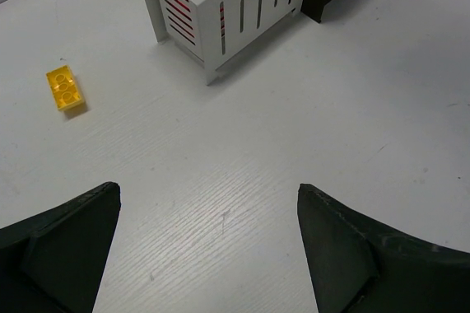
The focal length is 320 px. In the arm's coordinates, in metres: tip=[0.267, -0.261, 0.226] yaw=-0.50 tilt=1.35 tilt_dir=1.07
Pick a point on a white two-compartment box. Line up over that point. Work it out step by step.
White two-compartment box: at (212, 2)
Going straight down, the gripper lands at: (217, 261)
Offset right in the picture ≈ -0.004 m
Offset up in the picture ≈ 0.233 m
Picture right, in the arm's axes = (cos(yaw), sin(yaw)) = (cos(-0.50), sin(-0.50)) = (0.878, -0.479)
Picture up, in the arm's axes = (-sin(yaw), cos(yaw)) = (0.479, 0.878)
Move = offset right × picture right + offset up × picture up = -0.004 × (0.878, -0.479) + 0.233 × (0.479, 0.878) = (0.108, 0.206) m
New position = tip + move = (0.267, -0.261) + (0.108, 0.206) = (0.375, -0.055) m
Length of the move = √(0.108² + 0.206²) = 0.233 m
Already lined up (within 0.02 m)? 0.233 ≥ 0.02, so no
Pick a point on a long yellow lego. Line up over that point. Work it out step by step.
Long yellow lego: at (62, 84)
Going straight down, the gripper lands at: (217, 261)
Offset right in the picture ≈ -0.202 m
Offset up in the picture ≈ 0.216 m
Picture right, in the arm's axes = (cos(yaw), sin(yaw)) = (cos(-0.50), sin(-0.50)) = (0.878, -0.479)
Picture up, in the arm's axes = (-sin(yaw), cos(yaw)) = (0.479, 0.878)
Move = offset right × picture right + offset up × picture up = -0.202 × (0.878, -0.479) + 0.216 × (0.479, 0.878) = (-0.074, 0.286) m
New position = tip + move = (0.267, -0.261) + (-0.074, 0.286) = (0.193, 0.025) m
Length of the move = √((-0.074)² + 0.286²) = 0.295 m
Already lined up (within 0.02 m)? 0.295 ≥ 0.02, so no
